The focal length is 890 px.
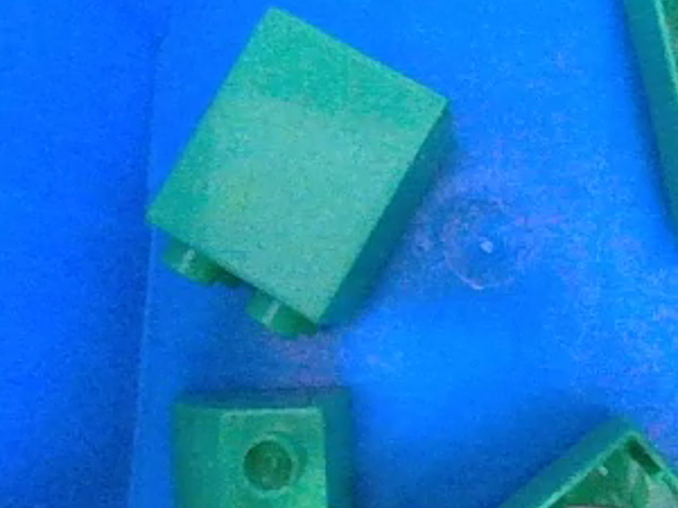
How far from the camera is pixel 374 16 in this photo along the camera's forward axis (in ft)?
0.54

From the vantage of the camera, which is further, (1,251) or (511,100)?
(511,100)

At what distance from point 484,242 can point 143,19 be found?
0.07m

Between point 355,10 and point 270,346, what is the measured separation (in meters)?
0.07

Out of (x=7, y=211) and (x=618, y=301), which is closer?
(x=7, y=211)

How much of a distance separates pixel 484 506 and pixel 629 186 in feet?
0.20

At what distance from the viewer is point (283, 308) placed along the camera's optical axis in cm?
13.5

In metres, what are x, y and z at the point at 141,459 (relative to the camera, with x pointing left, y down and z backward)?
(0.037, 0.038, -0.165)

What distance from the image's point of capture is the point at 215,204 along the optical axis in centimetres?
13.3

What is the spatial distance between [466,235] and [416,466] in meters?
0.04

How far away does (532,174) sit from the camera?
0.16m

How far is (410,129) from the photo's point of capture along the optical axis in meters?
0.13

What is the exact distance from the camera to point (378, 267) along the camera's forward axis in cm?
15.2

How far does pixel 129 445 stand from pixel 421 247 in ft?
0.21

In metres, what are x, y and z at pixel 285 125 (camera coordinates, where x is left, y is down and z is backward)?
(0.008, -0.019, -0.131)

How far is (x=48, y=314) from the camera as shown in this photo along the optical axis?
140 mm

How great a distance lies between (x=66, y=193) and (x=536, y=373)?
8.5 cm

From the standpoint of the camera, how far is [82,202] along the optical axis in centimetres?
14.7

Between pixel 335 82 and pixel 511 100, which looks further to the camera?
pixel 511 100

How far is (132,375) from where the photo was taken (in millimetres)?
164

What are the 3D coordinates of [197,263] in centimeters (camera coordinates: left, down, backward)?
(2.2, 0.1, -13.8)
